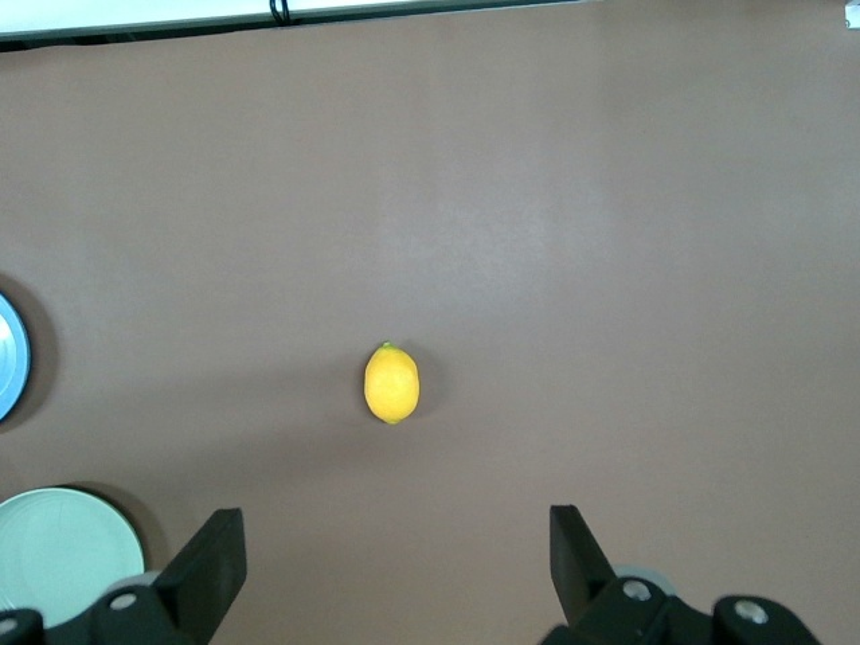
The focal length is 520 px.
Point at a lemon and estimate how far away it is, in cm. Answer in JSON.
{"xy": [393, 370], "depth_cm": 57.0}
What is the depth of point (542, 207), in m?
0.612
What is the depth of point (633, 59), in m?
0.604
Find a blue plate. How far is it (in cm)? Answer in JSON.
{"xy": [14, 336], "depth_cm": 58.6}
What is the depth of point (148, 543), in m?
0.623
